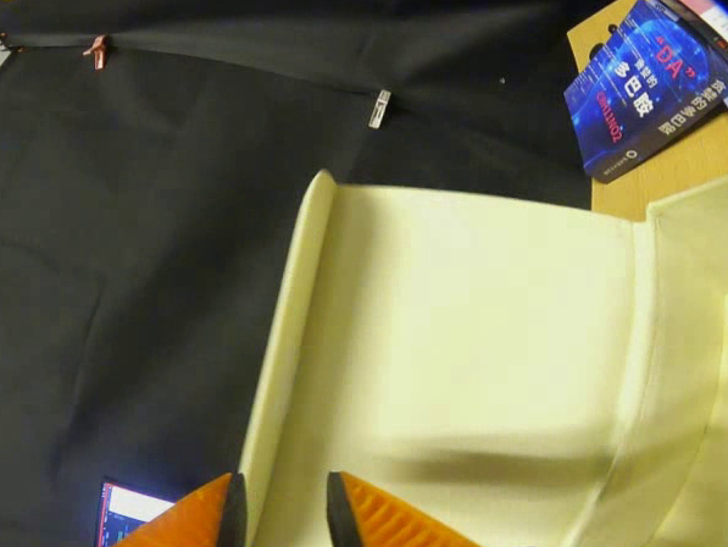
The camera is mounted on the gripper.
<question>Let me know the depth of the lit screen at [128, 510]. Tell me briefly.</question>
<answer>Looks like 560 millimetres.</answer>
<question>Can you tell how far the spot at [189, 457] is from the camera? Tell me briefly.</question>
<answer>I'd estimate 736 millimetres.</answer>
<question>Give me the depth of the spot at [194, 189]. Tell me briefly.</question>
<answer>The camera is 790 millimetres from the spot at [194, 189].</answer>
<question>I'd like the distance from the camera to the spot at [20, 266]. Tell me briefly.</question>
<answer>Depth: 719 millimetres.</answer>
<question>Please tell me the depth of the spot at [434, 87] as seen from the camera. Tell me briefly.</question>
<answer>I'd say 800 millimetres.</answer>
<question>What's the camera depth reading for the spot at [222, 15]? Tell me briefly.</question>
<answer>Maybe 680 millimetres.</answer>
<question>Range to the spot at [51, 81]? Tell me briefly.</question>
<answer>768 millimetres from the camera.</answer>
